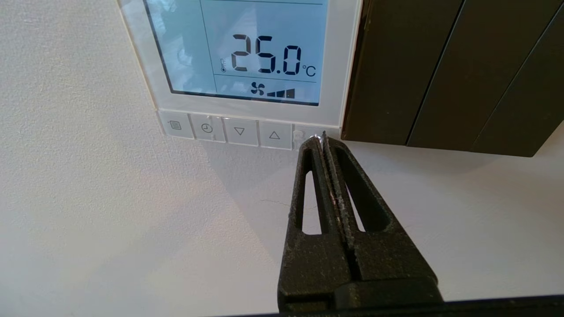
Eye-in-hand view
Please compare the point at (466, 229) and the buttons at (239, 130) and say which is nearer to the camera.
Answer:
the buttons at (239, 130)
Which one's further back, the point at (421, 69) or the point at (55, 166)?
Answer:
the point at (55, 166)
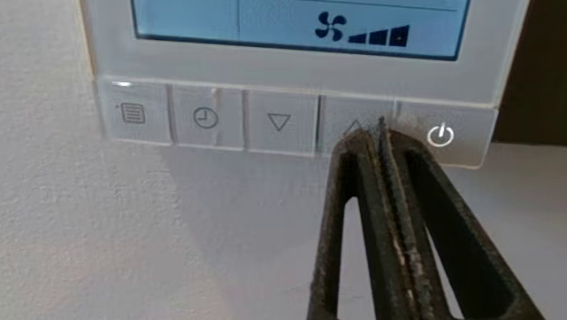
Please compare the buttons at (297, 120) and the point at (524, 264) and say which is nearer to the camera.
Answer:
the buttons at (297, 120)
Which one's further back, the point at (204, 209) or the point at (163, 4)?
Answer:
the point at (204, 209)
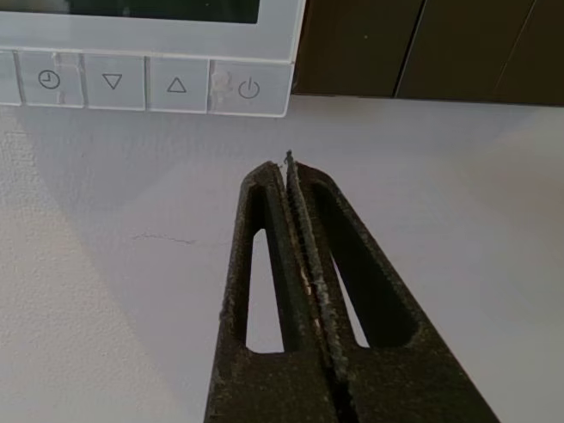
Please compare the point at (27, 321) and the point at (124, 18) and say which is nearer to the camera.
Answer:
the point at (124, 18)
Which one's further back, the point at (120, 214) or the dark switch plate at (480, 0)?
Answer:
the point at (120, 214)
